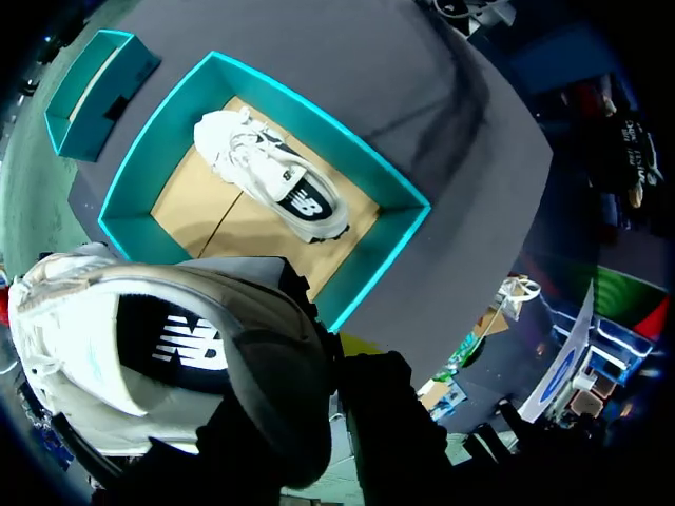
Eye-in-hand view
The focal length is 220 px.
What is the depth value of the spot at pixel (495, 339) (mm)?

1457 mm from the camera.

Can you tell if the spot at pixel (396, 346) is closer to the camera than the spot at pixel (487, 322)?

Yes

Which is nearest the camera out of the spot at pixel (505, 217) and the spot at pixel (345, 285)?

I'd say the spot at pixel (345, 285).

In this picture, how far from the camera is the spot at pixel (179, 186) (mm)?

Estimated at 327 mm.

Find the distance between the spot at pixel (158, 187) and the camera. In mm, please.

It's 307 mm away.

